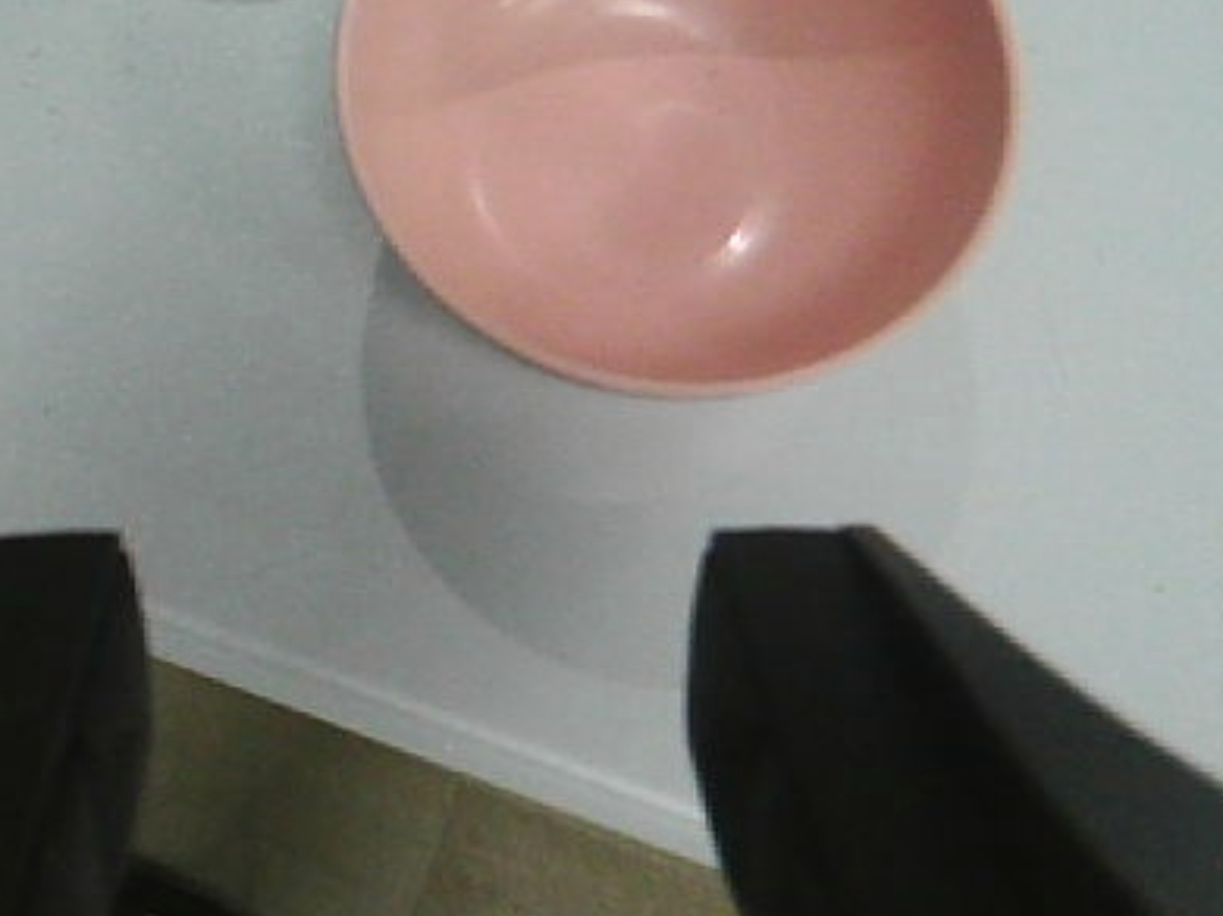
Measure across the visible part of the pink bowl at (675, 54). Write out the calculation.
True size: about 13.7 cm
Edges: (340, 87), (1014, 87)
Size in pixels = 1014 - 340 = 674 px
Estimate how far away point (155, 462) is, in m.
0.341
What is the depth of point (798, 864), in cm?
8.6
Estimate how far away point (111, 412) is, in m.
0.345
